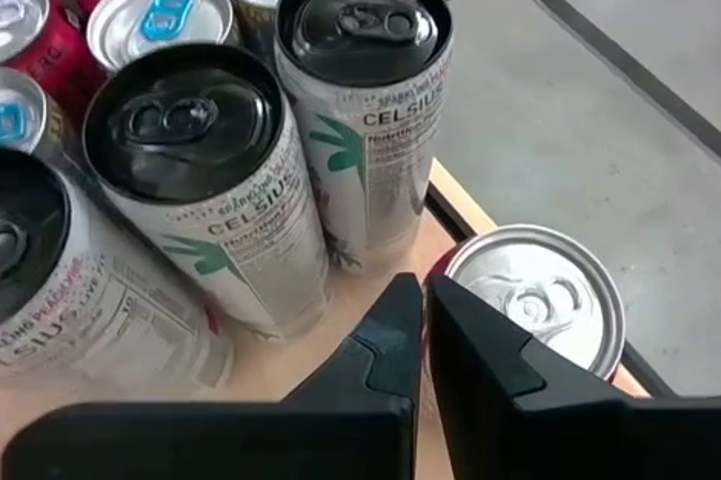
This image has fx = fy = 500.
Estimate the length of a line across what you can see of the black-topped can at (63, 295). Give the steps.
True size ≈ 5.7 cm
Edges: (63, 174), (63, 390)
Apparent size = 390 - 174 = 216 px
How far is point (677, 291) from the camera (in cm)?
118.3
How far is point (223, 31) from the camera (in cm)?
17.9
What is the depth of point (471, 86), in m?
1.46
